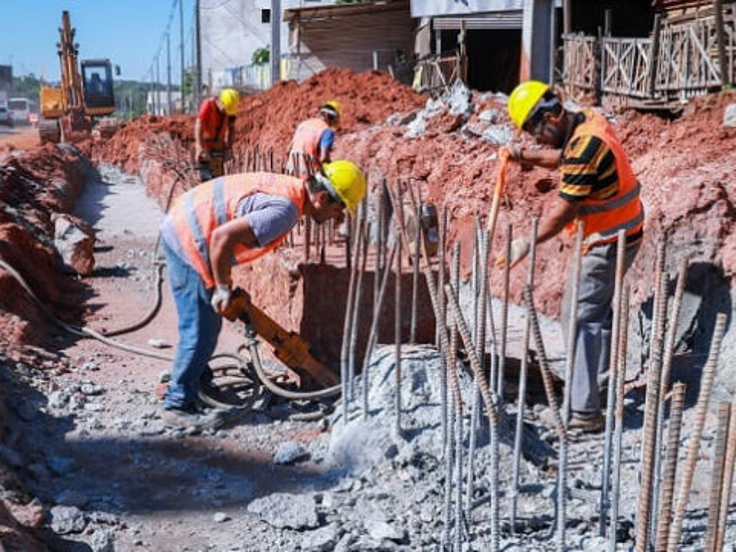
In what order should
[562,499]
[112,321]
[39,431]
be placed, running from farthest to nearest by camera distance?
1. [112,321]
2. [39,431]
3. [562,499]

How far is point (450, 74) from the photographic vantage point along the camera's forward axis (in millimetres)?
21267

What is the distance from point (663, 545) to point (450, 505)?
1.22 m

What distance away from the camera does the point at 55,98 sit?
24.6 m

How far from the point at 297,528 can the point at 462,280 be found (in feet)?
14.8

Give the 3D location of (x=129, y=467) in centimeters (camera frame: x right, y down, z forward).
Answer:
(-112, 90, 418)

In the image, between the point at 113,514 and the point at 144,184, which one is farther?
the point at 144,184

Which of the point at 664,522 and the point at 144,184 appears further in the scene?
the point at 144,184

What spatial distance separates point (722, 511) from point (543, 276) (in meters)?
5.32

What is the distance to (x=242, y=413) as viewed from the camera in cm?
464

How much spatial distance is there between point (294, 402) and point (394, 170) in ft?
18.5

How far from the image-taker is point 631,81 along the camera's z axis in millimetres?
15035

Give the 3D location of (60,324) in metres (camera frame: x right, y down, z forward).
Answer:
(-2.16, 0.34, 6.24)

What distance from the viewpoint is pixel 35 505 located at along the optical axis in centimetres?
341

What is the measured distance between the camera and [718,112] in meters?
10.4

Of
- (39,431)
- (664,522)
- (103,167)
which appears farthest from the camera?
(103,167)

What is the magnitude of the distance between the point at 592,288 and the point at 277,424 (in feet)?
5.85

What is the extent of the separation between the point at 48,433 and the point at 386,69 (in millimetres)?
23116

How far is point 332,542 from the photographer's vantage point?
3.34 meters

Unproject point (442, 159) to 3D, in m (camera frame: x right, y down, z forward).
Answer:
(0.81, -1.26, 9.59)

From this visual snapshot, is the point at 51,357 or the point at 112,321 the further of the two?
the point at 112,321

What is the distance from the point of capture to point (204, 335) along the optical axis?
455 cm

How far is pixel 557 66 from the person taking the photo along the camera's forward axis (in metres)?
19.4
